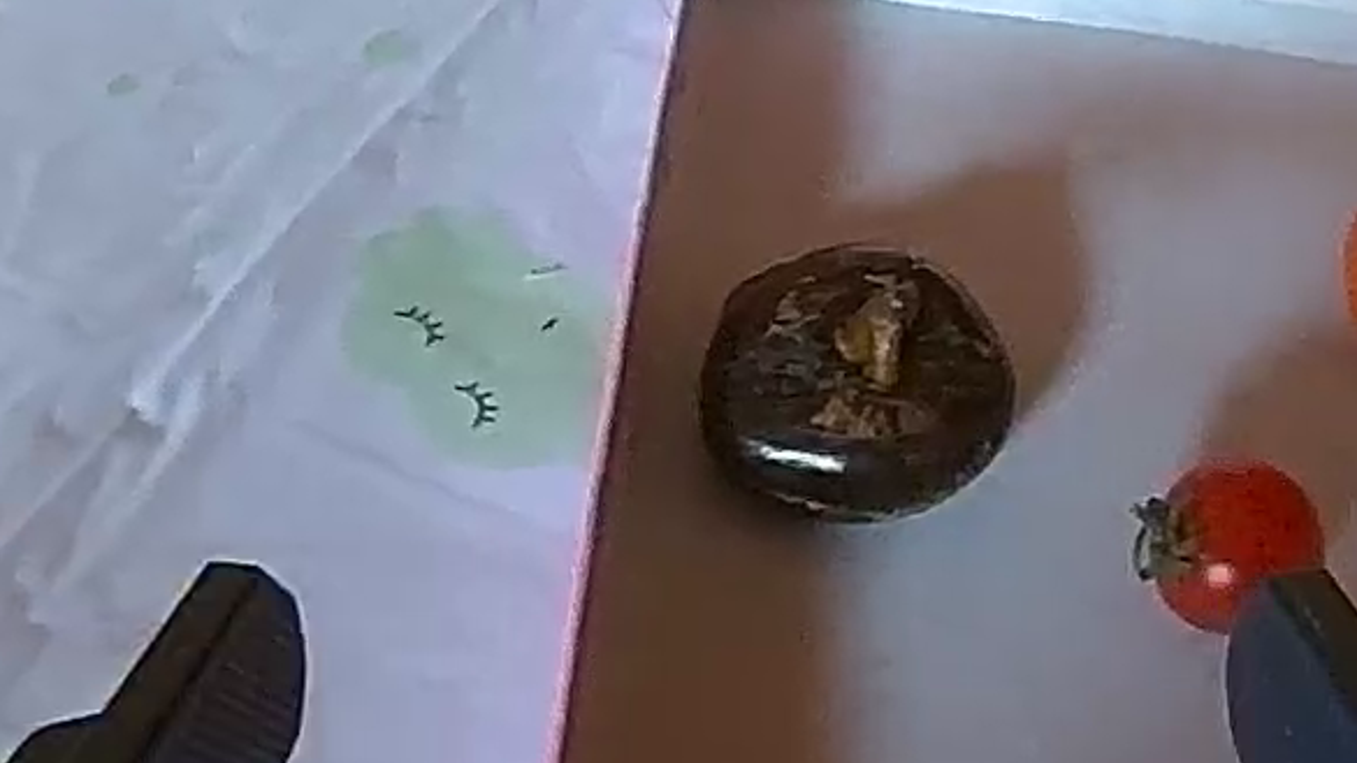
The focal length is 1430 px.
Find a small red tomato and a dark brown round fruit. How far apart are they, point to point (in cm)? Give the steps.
Small red tomato: at (1230, 525), depth ≈ 19.8 cm
Dark brown round fruit: at (857, 390), depth ≈ 20.8 cm
Offset across the image ≈ 5.8 cm
Depth offset = 20.8 − 19.8 = 1.0 cm
Distance = √(offset across the image² + depth offset²) = √(5.8² + 1.0²) = 5.9 cm
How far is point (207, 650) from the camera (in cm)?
9.6
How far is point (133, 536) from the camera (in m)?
0.20
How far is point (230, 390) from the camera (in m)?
0.23
